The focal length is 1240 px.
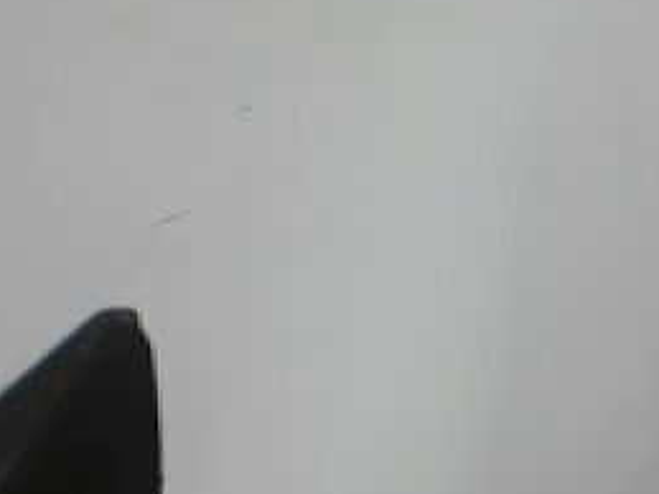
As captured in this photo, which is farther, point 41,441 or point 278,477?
point 278,477

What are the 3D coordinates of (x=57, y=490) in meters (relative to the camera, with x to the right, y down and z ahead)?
(-0.020, 0.018, 0.099)

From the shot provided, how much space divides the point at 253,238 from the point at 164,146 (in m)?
0.048

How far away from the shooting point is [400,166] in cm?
39.9

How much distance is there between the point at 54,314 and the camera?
0.390 m

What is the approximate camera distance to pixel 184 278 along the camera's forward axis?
39.0 centimetres

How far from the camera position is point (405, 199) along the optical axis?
0.393 m

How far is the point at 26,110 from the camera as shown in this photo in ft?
1.409

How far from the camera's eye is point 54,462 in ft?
0.323

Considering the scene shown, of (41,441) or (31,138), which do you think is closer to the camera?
(41,441)

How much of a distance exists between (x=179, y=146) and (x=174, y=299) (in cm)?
5.5

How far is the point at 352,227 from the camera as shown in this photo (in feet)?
1.282

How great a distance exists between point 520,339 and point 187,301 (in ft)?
0.330

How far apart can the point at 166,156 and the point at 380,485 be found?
132mm

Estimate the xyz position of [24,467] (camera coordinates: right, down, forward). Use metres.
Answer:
(-0.021, 0.015, 0.093)

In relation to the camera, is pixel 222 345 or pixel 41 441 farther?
pixel 222 345

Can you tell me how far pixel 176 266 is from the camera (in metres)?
0.393

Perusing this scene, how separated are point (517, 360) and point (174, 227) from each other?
116 millimetres

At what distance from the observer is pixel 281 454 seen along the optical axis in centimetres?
35.8

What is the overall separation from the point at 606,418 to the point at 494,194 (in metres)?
0.080

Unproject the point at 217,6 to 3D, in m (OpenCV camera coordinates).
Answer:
(-0.040, -0.085, 0.442)
